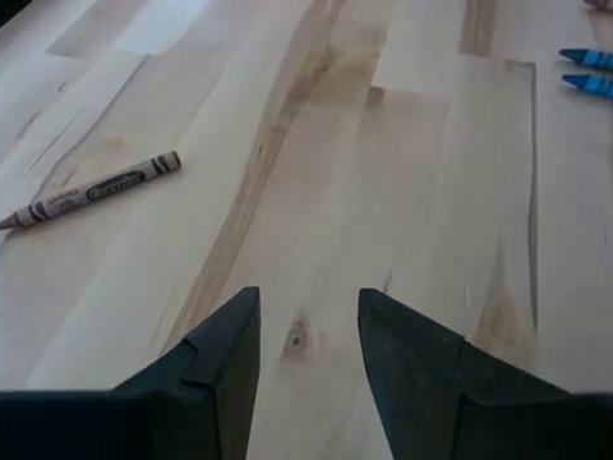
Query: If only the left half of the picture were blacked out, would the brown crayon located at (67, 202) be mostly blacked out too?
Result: yes
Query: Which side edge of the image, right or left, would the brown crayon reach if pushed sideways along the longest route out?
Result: right
